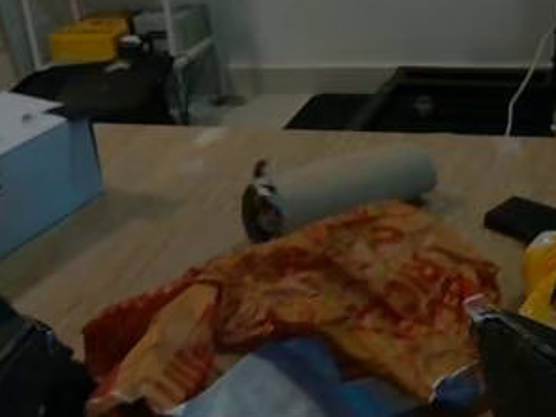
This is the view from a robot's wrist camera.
### What's nearer the camera in this picture, the crumpled orange-red wrapper near (325, 290) or pixel (327, 209)?
the crumpled orange-red wrapper near (325, 290)

### Depth-wise, which is further back, pixel (160, 136) or pixel (139, 284)?
pixel (160, 136)

### Work out whether pixel (89, 205) or pixel (442, 329) is the more distant one.
pixel (89, 205)

### Find how much deeper pixel (273, 139) is than pixel (472, 160) in this image. I need it in mm.
around 79 mm

### If you stretched a string from pixel (160, 136) straight to the crumpled orange-red wrapper near (325, 290), how long would it be in mm?
around 321 mm

### How far apart, point to point, are pixel (139, 284) and pixel (273, 139) in mm?
around 178 mm

